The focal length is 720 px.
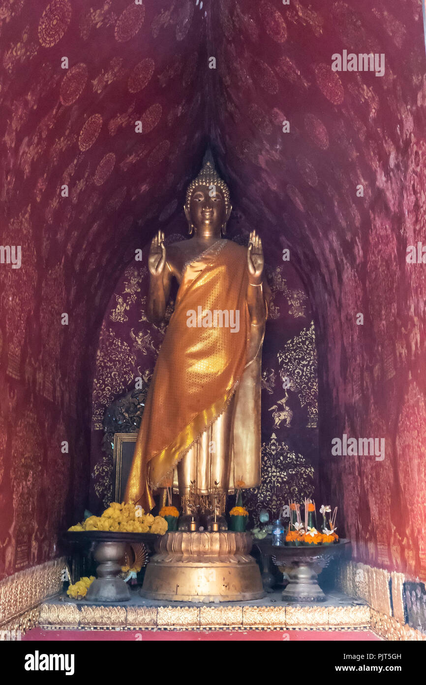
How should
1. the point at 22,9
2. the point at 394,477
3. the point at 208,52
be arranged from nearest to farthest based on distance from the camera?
the point at 22,9
the point at 394,477
the point at 208,52

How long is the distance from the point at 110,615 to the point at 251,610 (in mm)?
1079

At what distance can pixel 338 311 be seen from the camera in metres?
6.84

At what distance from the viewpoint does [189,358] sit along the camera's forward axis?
6.60 m

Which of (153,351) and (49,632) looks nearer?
(49,632)

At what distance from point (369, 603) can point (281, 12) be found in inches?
175

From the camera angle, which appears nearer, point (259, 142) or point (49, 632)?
point (49, 632)

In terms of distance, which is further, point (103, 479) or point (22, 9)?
point (103, 479)

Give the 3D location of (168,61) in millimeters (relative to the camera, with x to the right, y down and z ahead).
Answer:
(-365, -2326, 5957)

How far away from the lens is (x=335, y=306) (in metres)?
6.95

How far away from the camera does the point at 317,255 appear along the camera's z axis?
7.16m

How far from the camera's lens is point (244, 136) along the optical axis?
6.84 metres

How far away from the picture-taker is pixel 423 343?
4332 mm

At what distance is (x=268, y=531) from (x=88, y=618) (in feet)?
6.73

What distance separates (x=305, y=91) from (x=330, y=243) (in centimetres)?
157

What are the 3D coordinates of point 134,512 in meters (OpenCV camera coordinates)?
(-0.69, 1.48, 6.28)

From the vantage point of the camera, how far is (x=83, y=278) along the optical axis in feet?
22.7

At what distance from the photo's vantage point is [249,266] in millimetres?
6758

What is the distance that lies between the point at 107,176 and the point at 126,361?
2231 millimetres

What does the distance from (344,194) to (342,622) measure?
3354 mm

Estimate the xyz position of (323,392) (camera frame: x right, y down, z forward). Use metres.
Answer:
(1.17, 0.53, 7.61)

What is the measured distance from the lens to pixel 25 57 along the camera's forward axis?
14.1 ft

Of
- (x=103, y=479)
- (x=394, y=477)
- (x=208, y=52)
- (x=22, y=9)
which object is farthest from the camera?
(x=103, y=479)
